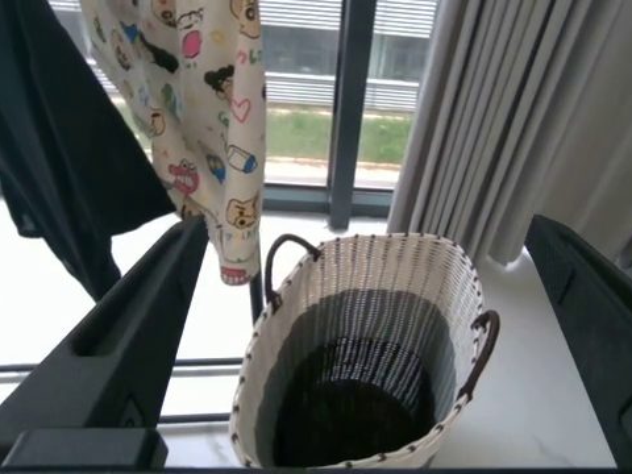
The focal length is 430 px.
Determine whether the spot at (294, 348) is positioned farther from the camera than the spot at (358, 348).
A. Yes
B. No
B
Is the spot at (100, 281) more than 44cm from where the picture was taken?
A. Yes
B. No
A
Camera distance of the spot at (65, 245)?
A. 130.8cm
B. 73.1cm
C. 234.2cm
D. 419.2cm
B
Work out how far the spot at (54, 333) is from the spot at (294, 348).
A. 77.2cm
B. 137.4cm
A
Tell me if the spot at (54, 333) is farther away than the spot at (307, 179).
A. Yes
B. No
B
